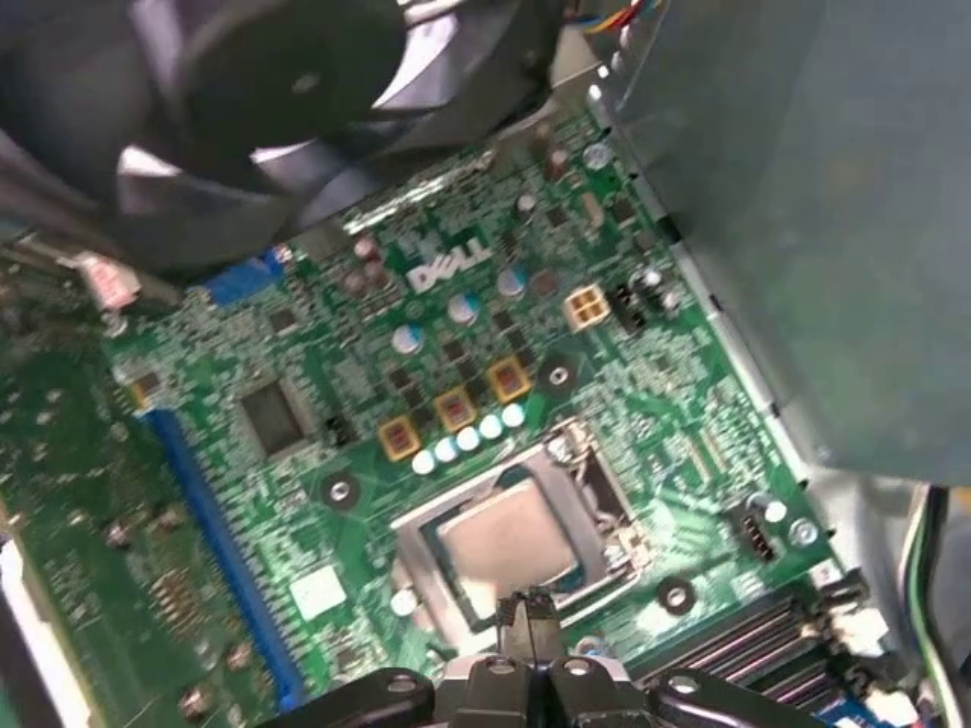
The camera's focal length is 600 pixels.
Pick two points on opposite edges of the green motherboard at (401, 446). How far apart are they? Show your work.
Physical size ≈ 18.3 cm
Edge pixels: (24, 552), (726, 356)
Apparent size = √((726 − 24)² + (552 − 356)²) = 729 px
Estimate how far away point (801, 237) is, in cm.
13.9
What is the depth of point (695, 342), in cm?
18.7
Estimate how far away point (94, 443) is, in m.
0.144
